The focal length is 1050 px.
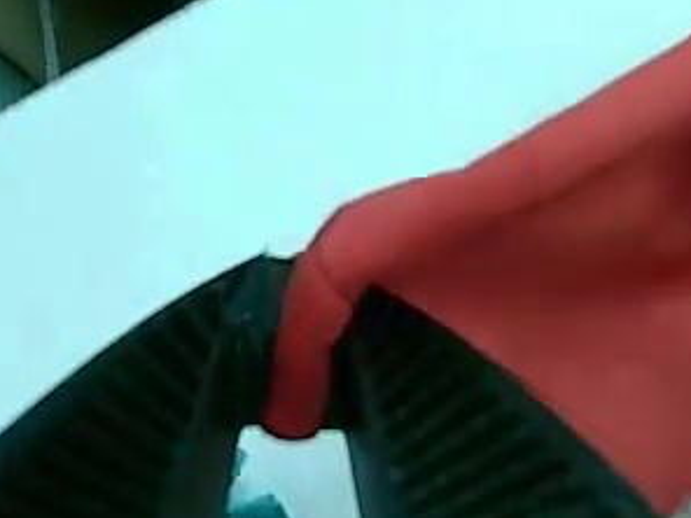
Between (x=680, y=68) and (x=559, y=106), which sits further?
(x=559, y=106)

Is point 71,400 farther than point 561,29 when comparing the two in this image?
No

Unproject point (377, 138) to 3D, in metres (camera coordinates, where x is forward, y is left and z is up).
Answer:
(0.498, -0.015, 0.057)

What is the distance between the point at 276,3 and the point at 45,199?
0.541 ft

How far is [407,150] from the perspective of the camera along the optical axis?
0.487 metres

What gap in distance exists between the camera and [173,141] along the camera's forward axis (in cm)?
55.3

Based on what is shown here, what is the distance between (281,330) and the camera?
128 mm

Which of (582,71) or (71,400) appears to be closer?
(71,400)

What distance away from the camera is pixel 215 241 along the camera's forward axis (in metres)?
0.509

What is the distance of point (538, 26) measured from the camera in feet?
1.602

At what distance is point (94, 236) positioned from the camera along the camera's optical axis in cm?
54.4

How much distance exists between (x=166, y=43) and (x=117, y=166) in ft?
0.273

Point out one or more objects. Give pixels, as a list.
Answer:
- red shirt (633, 255)

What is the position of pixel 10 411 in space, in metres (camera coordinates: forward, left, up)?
(0.513, 0.158, -0.071)

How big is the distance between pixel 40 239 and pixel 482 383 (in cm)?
48.1

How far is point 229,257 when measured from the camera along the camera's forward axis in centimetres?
50.0

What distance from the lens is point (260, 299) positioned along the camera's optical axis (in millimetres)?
128

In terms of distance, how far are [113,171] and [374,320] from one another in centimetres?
45.8
